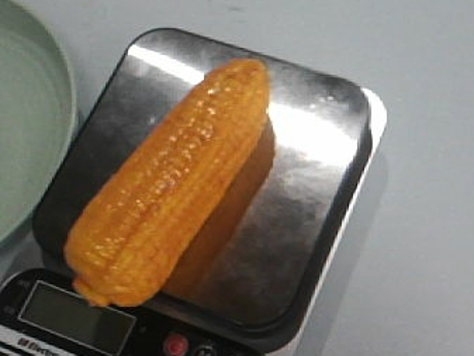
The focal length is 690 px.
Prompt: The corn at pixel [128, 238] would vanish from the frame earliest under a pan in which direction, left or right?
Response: Right.

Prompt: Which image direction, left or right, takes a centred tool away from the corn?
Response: Right.

